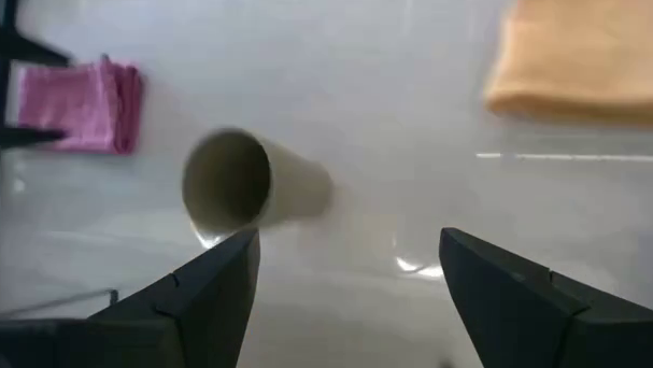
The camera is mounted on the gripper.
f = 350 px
[request] Is pixel (32,14) nearer the camera than pixel (483,270), or is it the reverse?
[reply] pixel (483,270)
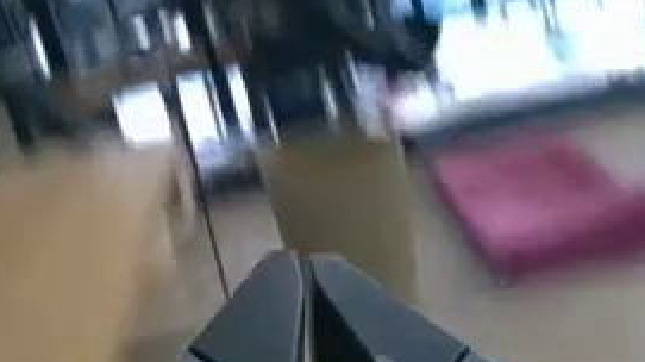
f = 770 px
[request] Is pixel (603,122) nearer the camera than pixel (515,310), or is it the reverse?
[reply] pixel (515,310)
